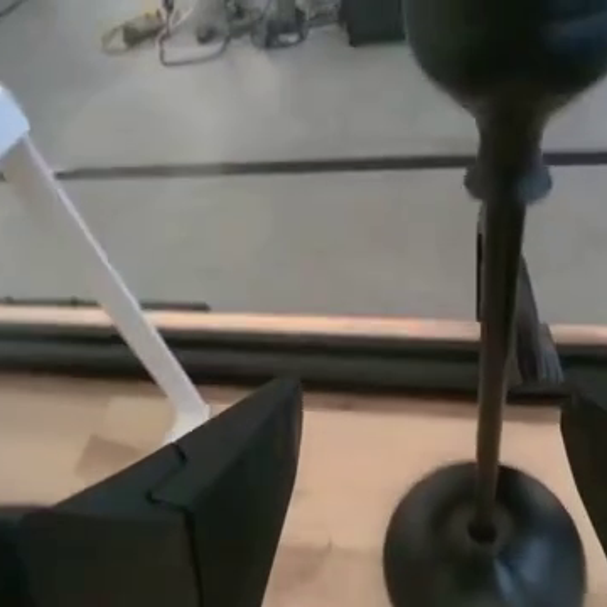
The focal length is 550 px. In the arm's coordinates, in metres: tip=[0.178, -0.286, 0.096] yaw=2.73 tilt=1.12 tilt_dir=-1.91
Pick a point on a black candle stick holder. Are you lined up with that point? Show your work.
Black candle stick holder: at (491, 338)
Going straight down, the gripper lands at: (458, 559)
Error right in the image ≈ 0.011 m
Error up in the image ≈ -0.001 m
Image right, in the arm's axes = (cos(yaw), sin(yaw)) = (cos(2.73), sin(2.73)) = (-0.916, 0.400)
Image up, in the arm's axes = (-sin(yaw), cos(yaw)) = (-0.400, -0.916)
Move = error right × image right + error up × image up = 0.011 × (-0.916, 0.400) + (-0.001) × (-0.400, -0.916) = (-0.010, 0.005) m
New position = tip + move = (0.178, -0.286) + (-0.010, 0.005) = (0.168, -0.281) m
Length of the move = √((-0.010)² + 0.005²) = 0.011 m
Lined up (within 0.02 m)? 0.011 < 0.02, so yes
